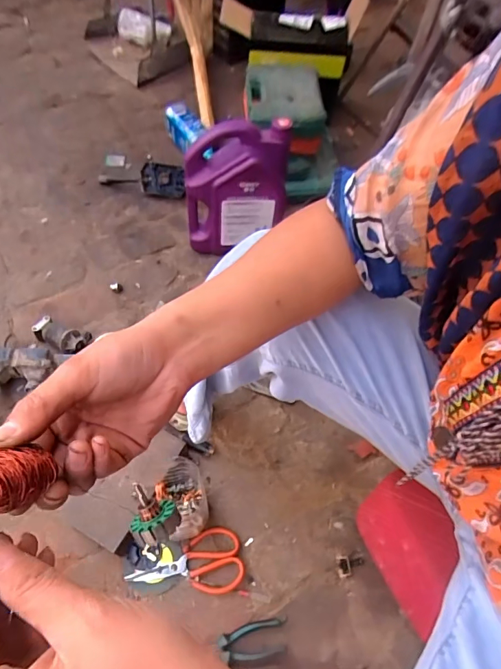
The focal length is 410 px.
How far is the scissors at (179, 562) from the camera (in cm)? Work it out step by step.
Edge pixels: (131, 552), (246, 568)
Physical size across the view: about 20.2 cm
Size in the image = sqrt((246 - 131)^2 + (568 - 552)^2) = 116 px
Depth = focal length * physical size / size in the image = 410 * 20.2 / 116 = 71.4 cm
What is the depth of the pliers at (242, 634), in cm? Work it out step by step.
Edge pixels: (218, 638), (281, 627)
Physical size across the view: about 10.4 cm
Size in the image = sqrt((281 - 218)^2 + (638 - 627)^2) = 64 px
Depth = focal length * physical size / size in the image = 410 * 10.4 / 64 = 66.6 cm
